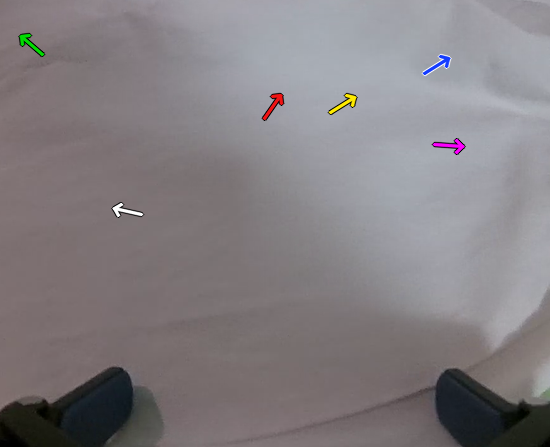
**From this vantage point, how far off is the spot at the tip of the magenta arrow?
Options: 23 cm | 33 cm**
23 cm

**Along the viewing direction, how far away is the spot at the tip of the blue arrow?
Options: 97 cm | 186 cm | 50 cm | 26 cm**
26 cm

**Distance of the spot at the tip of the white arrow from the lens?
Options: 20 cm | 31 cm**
20 cm

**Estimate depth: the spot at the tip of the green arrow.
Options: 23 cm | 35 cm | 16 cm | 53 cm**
35 cm

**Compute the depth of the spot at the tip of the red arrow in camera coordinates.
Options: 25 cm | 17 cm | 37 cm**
25 cm

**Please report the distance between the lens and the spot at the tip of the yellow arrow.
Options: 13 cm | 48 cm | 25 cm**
25 cm

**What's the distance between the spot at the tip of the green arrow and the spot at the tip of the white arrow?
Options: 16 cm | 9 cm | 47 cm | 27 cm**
27 cm

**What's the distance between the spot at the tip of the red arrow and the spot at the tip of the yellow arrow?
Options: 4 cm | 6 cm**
4 cm

